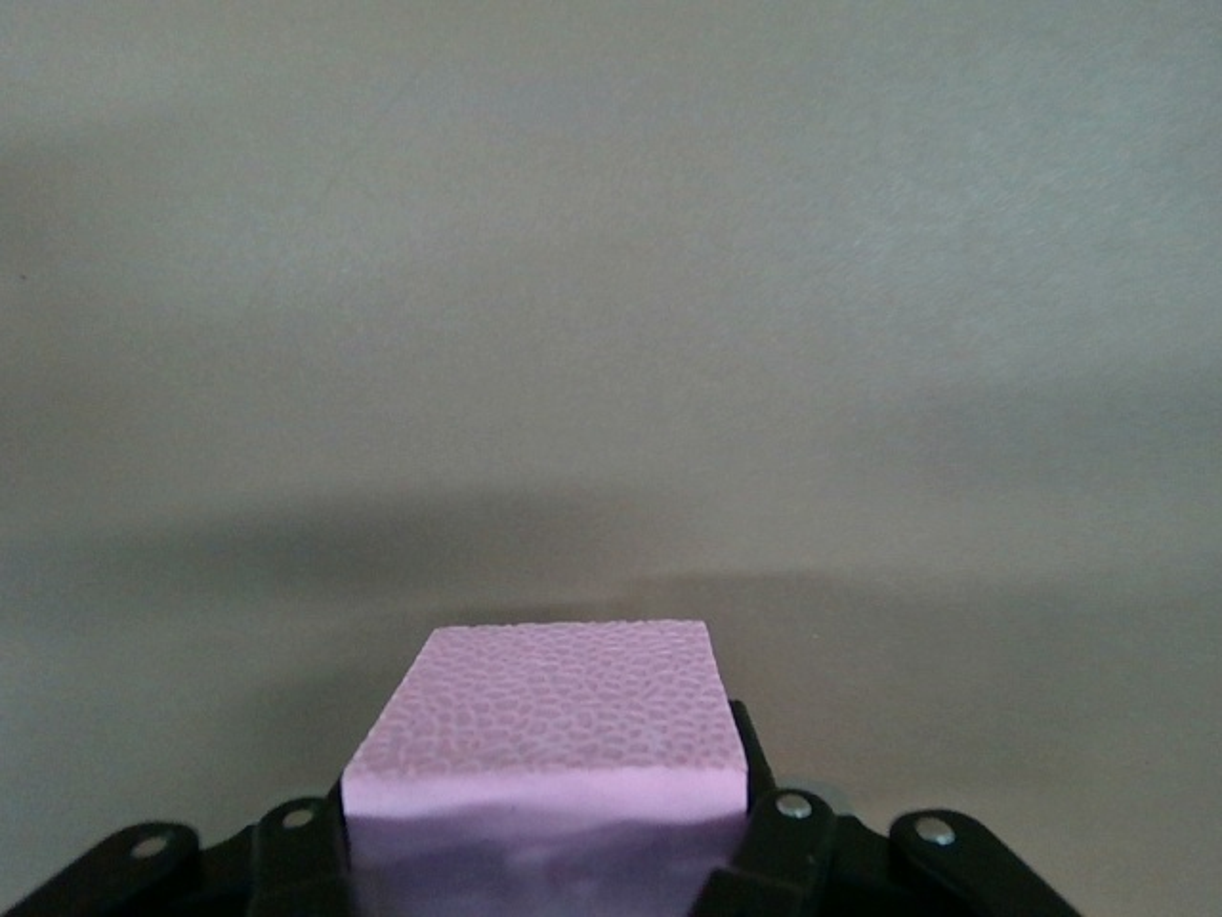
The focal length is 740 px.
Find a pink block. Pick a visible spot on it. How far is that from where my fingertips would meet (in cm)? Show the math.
Where the fingertips would meet: at (567, 730), depth: about 16.4 cm
Pink block: at (548, 768), depth: about 10.5 cm
Ahead = object depth - fingertip depth = 10.5 - 16.4 = -5.9 cm
Right of the fingertips: about 0.1 cm
Down from the fingertips: about -1.6 cm
Straight-line distance = sqrt(ahead^2 + right^2 + down^2) = sqrt((-5.9)^2 + 0.1^2 + (-1.6)^2) = 6.1 cm
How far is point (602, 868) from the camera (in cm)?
10.6
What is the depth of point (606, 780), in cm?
10.4
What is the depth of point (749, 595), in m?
0.227
